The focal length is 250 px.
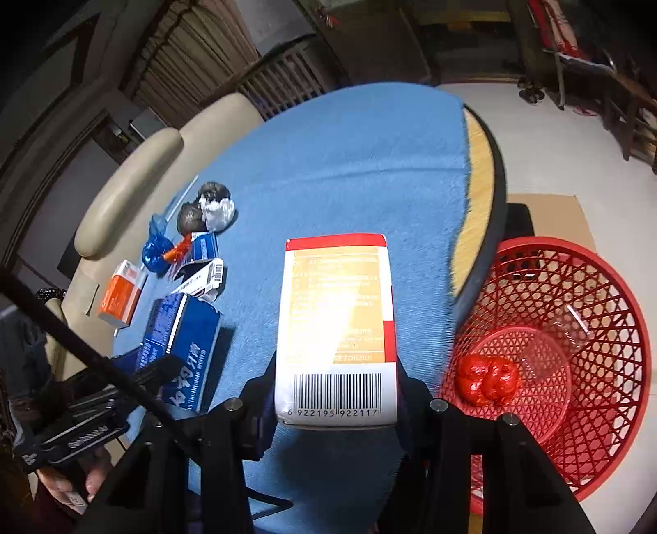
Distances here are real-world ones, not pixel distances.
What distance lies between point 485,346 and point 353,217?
0.220m

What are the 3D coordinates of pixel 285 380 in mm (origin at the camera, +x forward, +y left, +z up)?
(89, 17, -34)

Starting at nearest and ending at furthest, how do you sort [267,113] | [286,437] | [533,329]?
[286,437] < [533,329] < [267,113]

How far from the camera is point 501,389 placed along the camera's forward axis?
0.202m

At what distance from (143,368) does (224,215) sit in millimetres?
248

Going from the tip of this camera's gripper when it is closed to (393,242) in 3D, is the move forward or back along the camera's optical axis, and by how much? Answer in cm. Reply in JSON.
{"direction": "forward", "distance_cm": 5.2}

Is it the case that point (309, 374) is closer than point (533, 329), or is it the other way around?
point (309, 374)

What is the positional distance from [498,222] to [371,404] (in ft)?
0.511

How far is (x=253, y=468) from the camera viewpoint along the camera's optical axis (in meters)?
0.150

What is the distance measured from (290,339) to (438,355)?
85 millimetres

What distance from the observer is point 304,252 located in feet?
0.346

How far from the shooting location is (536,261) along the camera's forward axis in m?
0.180

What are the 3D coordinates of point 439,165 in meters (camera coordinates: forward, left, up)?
(0.200, -0.101, 0.116)

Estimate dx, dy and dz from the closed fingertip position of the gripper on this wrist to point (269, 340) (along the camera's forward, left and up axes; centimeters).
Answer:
(6.4, 5.1, -0.4)

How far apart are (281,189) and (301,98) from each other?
200.8cm

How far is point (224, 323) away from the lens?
23.2cm

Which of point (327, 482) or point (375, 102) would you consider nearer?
point (327, 482)

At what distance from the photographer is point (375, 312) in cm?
9.6

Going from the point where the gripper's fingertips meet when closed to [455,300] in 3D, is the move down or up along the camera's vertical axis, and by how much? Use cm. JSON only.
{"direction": "up", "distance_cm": 3.0}

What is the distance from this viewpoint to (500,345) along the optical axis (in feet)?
0.831

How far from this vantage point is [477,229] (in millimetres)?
153

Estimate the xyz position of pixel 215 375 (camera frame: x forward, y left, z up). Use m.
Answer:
(0.204, 0.106, -0.079)

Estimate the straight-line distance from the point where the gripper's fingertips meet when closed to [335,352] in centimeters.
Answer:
4.0

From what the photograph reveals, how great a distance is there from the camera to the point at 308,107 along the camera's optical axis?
0.510 metres

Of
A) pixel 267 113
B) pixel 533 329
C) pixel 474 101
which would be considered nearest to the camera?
pixel 533 329

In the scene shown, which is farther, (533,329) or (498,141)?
(498,141)

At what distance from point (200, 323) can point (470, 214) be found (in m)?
0.225
